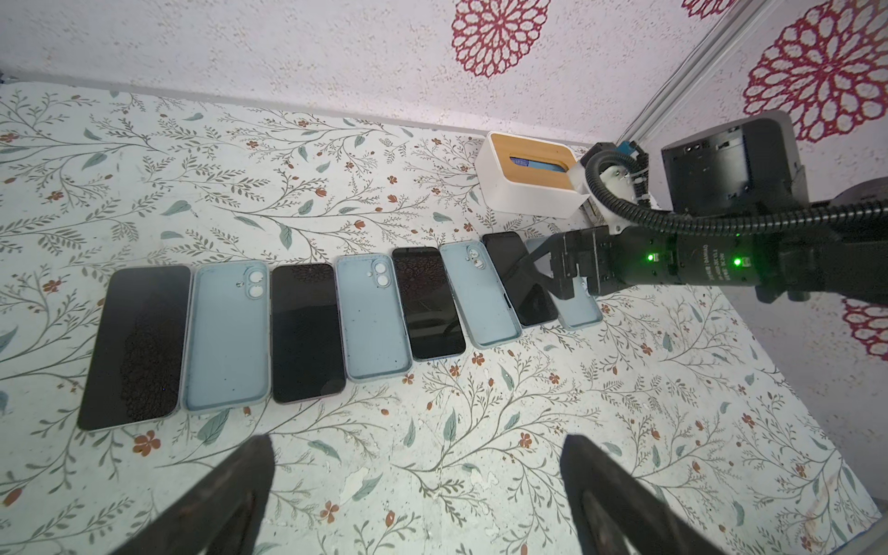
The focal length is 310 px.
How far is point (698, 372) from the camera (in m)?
0.461
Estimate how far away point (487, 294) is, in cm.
43.2
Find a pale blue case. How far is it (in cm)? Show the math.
Position in the image: (491, 322)
Edge pixels: (462, 242), (499, 344)
Size in the image = √((499 − 462)² + (344 − 242)²) = 109 px
Actual size ≈ 15.0 cm
Distance = focal length × actual size / size in the image = 310 × 15.0 / 109 = 42.7 cm
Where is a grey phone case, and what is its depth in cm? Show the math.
Position in the image: (226, 359)
Edge pixels: (226, 262), (226, 407)
Size in the image = 407 − 262 = 145 px
Actual size ≈ 14.8 cm
Distance = focal length × actual size / size in the image = 310 × 14.8 / 145 = 31.6 cm
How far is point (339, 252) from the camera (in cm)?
40.7
